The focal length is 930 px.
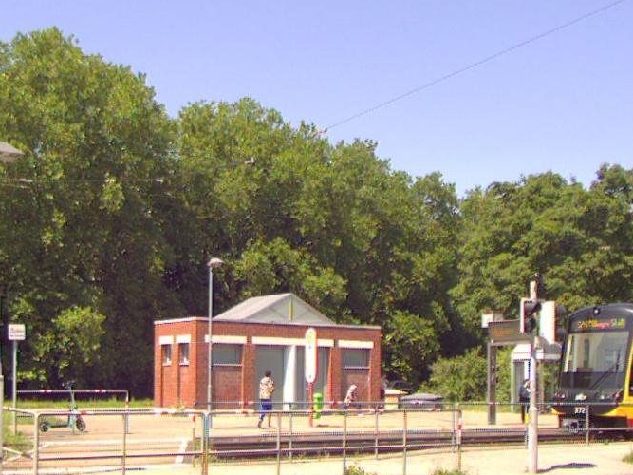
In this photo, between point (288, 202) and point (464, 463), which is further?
point (288, 202)

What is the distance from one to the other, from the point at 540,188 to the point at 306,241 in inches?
671

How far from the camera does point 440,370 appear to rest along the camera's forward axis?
4913cm

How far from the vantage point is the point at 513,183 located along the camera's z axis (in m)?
72.0

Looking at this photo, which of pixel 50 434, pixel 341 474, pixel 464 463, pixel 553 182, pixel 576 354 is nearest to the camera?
pixel 341 474

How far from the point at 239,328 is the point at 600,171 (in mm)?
39068

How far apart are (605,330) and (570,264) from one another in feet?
121

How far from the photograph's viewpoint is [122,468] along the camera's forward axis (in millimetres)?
13455

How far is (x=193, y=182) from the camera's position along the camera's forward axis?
6782cm

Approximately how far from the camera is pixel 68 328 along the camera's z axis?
170 ft

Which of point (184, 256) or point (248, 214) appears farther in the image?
point (248, 214)

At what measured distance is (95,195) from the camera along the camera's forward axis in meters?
56.3

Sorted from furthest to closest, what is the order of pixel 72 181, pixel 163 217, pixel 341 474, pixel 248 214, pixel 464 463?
pixel 248 214
pixel 163 217
pixel 72 181
pixel 464 463
pixel 341 474

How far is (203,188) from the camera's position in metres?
76.1

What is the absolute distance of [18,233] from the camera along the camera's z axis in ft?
174

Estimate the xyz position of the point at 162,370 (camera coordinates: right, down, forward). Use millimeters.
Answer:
(-5662, 4643, 33661)

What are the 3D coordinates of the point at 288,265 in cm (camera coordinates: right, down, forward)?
(-235, 208, 7294)

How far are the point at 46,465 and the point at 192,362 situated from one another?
725 inches

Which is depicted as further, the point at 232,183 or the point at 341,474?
the point at 232,183

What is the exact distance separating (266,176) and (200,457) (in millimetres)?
57112

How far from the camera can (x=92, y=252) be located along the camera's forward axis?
192 ft

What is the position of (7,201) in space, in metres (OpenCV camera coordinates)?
(-18.43, -2.18, 54.43)

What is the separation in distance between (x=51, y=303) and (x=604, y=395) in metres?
38.6
